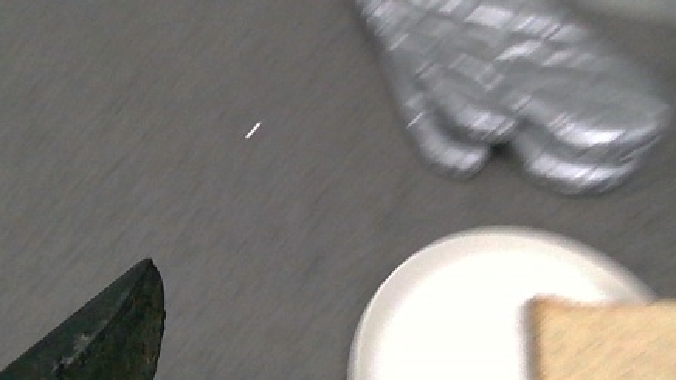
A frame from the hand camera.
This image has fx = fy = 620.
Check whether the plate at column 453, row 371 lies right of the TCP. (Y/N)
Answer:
Y.
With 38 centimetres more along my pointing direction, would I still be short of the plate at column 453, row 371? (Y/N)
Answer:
N.
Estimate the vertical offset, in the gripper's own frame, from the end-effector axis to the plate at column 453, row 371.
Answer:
20.4 centimetres down.
